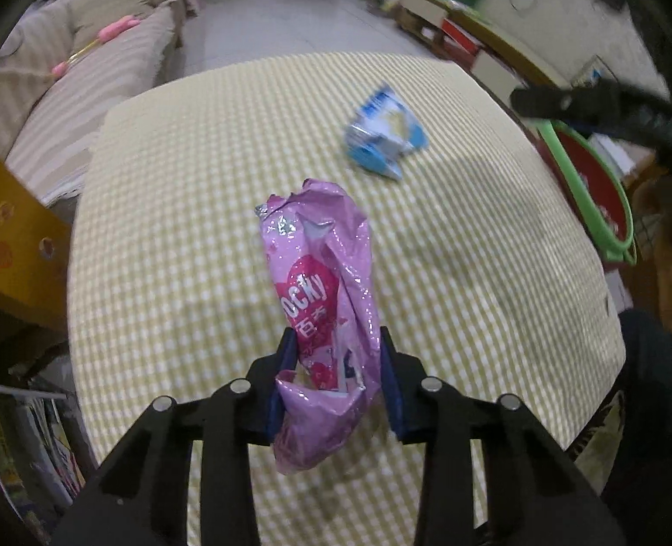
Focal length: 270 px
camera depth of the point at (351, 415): 84 mm
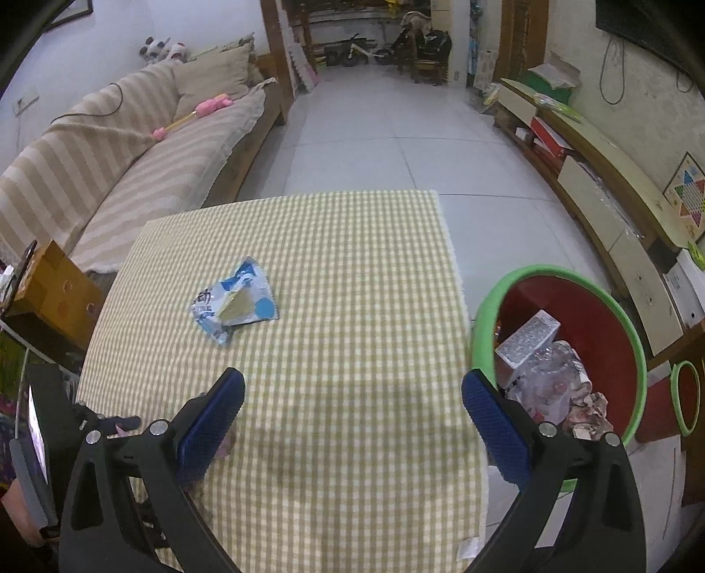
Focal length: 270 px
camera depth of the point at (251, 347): 261 mm
